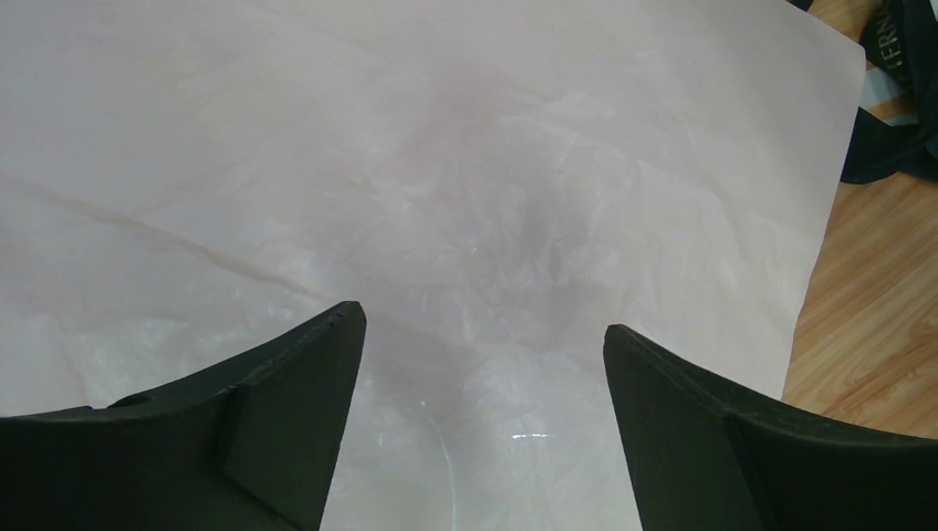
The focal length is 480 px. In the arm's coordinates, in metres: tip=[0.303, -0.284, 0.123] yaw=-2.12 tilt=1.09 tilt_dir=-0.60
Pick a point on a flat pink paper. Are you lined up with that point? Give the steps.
Flat pink paper: at (444, 166)
Spot straight below the gripper: (456, 347)
Gap right in the picture ~ -0.010 m
Gap up in the picture ~ 0.099 m
Picture right, in the arm's axes = (cos(yaw), sin(yaw)) = (cos(-2.12), sin(-2.12)) = (-0.522, -0.853)
Picture up, in the arm's axes = (-sin(yaw), cos(yaw)) = (0.853, -0.522)
Move = gap right * picture right + gap up * picture up = -0.010 * (-0.522, -0.853) + 0.099 * (0.853, -0.522) = (0.090, -0.043) m
Target = tip + move = (0.303, -0.284) + (0.090, -0.043) = (0.393, -0.327) m
Distance to move = sqrt(0.090**2 + (-0.043)**2) = 0.100 m
Lined up (within 0.02 m)? 0.100 >= 0.02, so no
